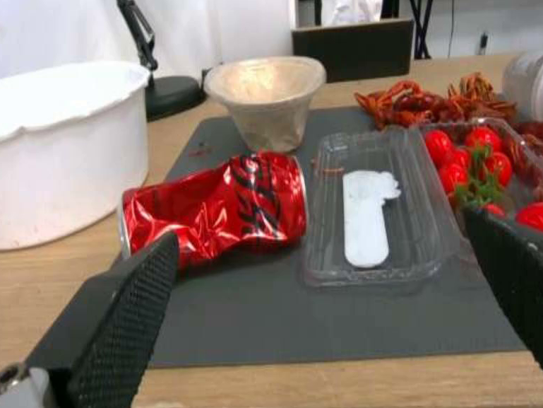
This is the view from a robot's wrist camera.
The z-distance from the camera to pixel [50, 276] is 30.3cm.
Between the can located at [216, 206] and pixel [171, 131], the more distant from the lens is pixel [171, 131].
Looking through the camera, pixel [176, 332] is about 23.4cm away.
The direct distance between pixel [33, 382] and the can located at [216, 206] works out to 20.3cm.
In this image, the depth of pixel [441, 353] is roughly 19.7cm.
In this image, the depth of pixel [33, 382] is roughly 6.6cm.
